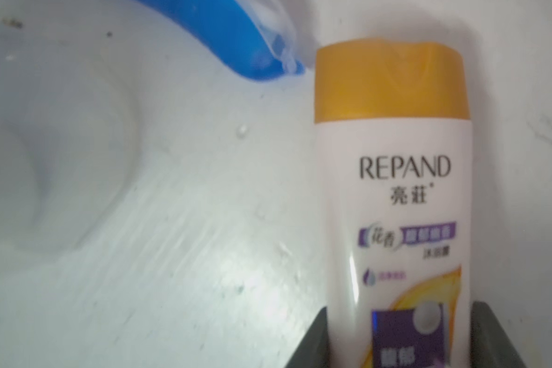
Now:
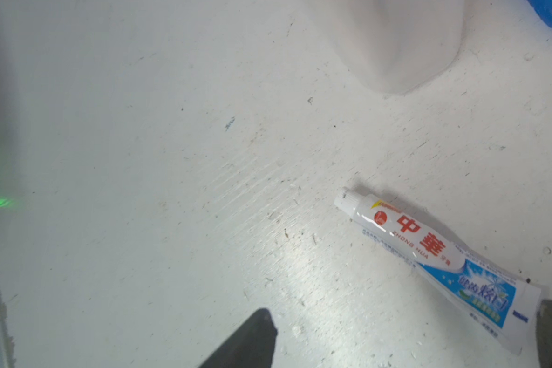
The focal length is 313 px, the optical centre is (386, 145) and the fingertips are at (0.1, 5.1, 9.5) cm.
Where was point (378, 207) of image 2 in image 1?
out of view
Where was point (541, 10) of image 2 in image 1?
[224, 57]
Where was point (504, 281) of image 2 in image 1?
out of view
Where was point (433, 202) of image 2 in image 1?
out of view
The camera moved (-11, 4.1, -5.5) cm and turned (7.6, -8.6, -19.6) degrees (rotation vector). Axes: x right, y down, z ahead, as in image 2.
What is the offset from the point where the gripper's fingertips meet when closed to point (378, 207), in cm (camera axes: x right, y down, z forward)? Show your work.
Match in image 1: out of view, so can't triangulate
Depth ≈ 15.8 cm
Right of the camera ≈ -0.4 cm
Down from the camera ≈ 2.9 cm
From the fingertips = (right, down, depth) - fingertips = (-0.4, 2.9, 15.8) - (0.1, 5.1, 9.5) = (-0.5, -2.2, 6.3) cm
Would closing now pinch that exact spot? no
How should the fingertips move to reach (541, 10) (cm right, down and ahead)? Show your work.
Match in image 1: (224, 57)
Lens distortion: small
Corrected for the turn = (224, 57) rotated by (-7.6, 8.6, 19.6) degrees = (311, 66)
Disparity in x = 311 - 541 = -230 px
Pixels from centre = 311 - 386 = -75 px
Depth = (focal length · move right - pixels from centre · move ahead) / disparity = (313 · (-11) - (-75) · (-5.5)) / (-230) = (-3443 - 412.5) / (-230) = -3855.5 / (-230) = 16.8 cm
Right of the camera ≈ 8.2 cm
Down from the camera ≈ -6.8 cm
From the fingertips = (right, down, depth) - fingertips = (8.2, -6.8, 16.8) - (0.1, 5.1, 9.5) = (8.1, -11.9, 7.3) cm
Would closing now pinch that exact spot? no
